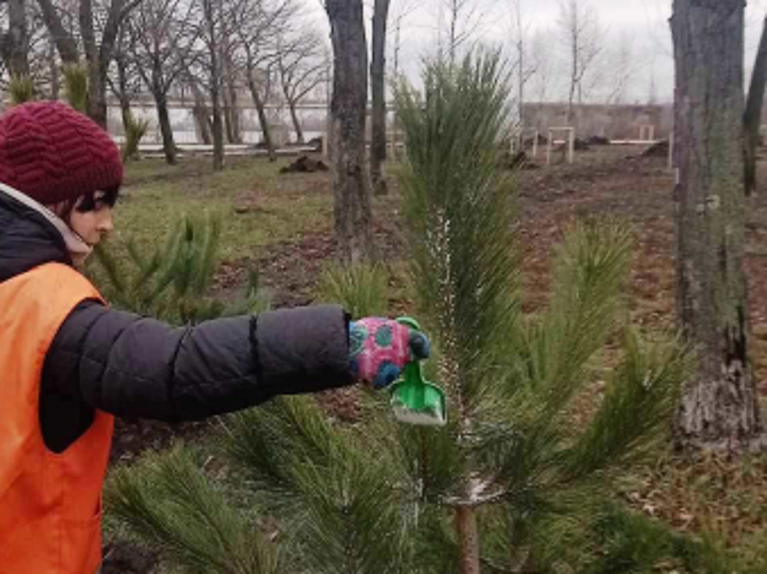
How far from the pink patterned glove at pixel (384, 350) is the black puffer jacket at pixel (85, 375)?

1.7 ft

Tell me the distance from the viewpoint to pixel (500, 423).

6.4 ft

What's the distance from my viewpoint to the pink patterned glove?

6.1 ft

